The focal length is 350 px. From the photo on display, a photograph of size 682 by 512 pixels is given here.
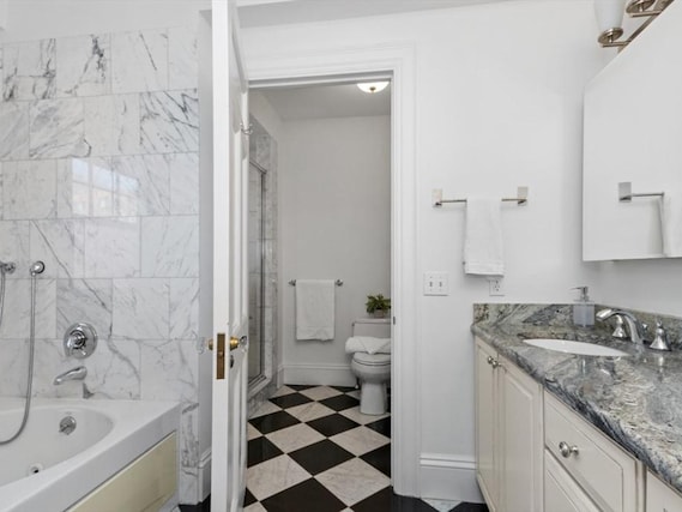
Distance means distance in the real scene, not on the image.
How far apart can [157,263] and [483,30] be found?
6.52ft

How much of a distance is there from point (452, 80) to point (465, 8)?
0.36m

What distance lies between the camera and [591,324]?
5.31 ft

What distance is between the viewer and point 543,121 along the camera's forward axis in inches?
67.1

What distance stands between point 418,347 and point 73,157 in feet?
6.59

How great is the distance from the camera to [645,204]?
128 centimetres

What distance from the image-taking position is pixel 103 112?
1821 millimetres

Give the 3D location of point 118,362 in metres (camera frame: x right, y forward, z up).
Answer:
(-1.12, 1.80, -0.54)

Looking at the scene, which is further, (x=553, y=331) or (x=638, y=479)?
(x=553, y=331)

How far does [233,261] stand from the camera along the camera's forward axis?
131 cm

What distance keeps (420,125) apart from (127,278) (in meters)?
1.66

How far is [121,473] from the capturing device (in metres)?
1.34

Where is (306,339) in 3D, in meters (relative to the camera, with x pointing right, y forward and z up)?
(-0.34, 3.49, -0.83)

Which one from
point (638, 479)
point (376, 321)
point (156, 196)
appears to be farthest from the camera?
point (376, 321)

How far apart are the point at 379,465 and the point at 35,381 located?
6.19 feet

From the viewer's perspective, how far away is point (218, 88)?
109 cm

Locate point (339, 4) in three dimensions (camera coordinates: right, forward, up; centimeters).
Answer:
(0, 173, 123)

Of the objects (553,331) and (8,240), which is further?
(8,240)

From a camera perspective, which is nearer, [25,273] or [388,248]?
[25,273]

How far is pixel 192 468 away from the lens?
1.73m

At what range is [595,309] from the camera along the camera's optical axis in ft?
5.35

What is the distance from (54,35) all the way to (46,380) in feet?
5.87

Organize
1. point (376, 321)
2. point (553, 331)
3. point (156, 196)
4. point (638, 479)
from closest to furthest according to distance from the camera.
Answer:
point (638, 479), point (553, 331), point (156, 196), point (376, 321)
